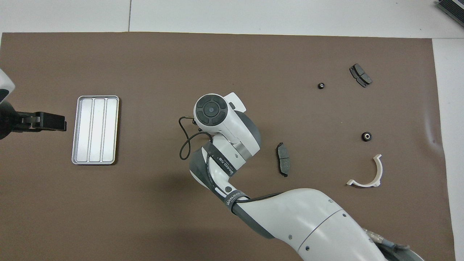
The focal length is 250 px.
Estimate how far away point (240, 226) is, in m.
0.841
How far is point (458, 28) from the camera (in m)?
0.939
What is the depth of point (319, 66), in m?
0.920
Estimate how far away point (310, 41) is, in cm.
92.8
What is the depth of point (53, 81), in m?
0.897
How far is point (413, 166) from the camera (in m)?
0.861
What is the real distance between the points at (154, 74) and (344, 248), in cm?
79.2
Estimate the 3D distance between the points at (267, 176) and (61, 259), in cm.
73.2
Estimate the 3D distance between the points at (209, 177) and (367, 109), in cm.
66.7
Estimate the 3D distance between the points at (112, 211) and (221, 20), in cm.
78.3
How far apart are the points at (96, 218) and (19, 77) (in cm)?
58.7
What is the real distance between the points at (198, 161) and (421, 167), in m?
0.798
